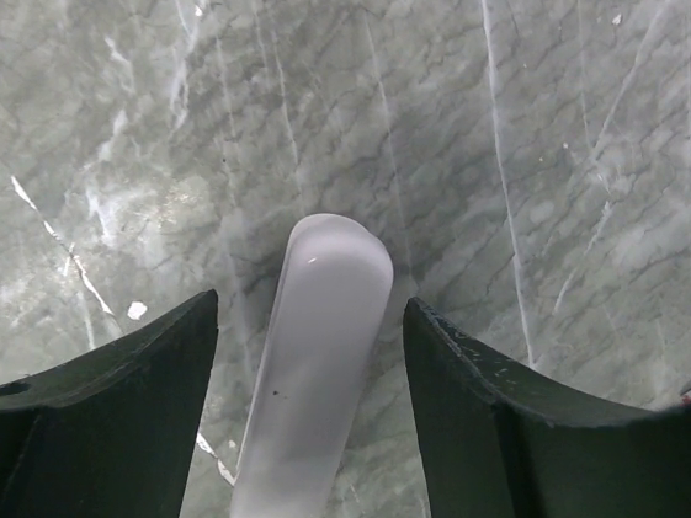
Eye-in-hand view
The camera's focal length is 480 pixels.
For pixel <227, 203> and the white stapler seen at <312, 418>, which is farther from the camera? pixel <227, 203>
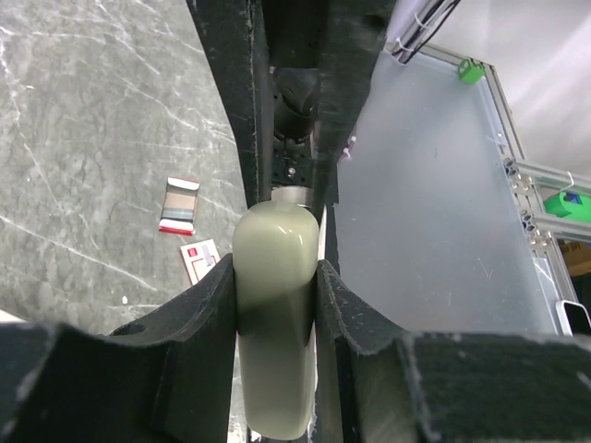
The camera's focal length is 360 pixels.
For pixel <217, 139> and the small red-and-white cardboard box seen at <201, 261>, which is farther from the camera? pixel <217, 139>
